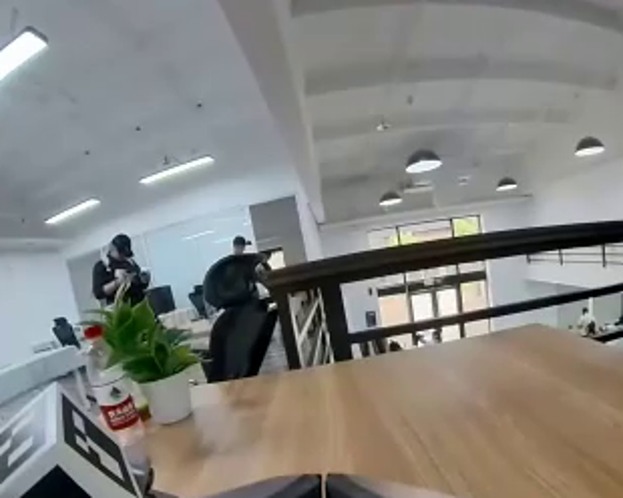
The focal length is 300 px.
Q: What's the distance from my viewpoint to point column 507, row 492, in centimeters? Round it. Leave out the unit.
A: 20
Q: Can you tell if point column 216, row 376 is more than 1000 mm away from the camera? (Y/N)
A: N
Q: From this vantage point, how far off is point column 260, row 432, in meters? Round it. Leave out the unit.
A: 0.43
